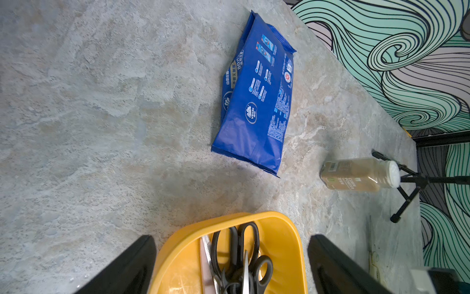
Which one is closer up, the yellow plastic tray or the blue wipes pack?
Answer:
yellow plastic tray
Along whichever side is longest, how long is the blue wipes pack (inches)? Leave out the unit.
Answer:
8.3
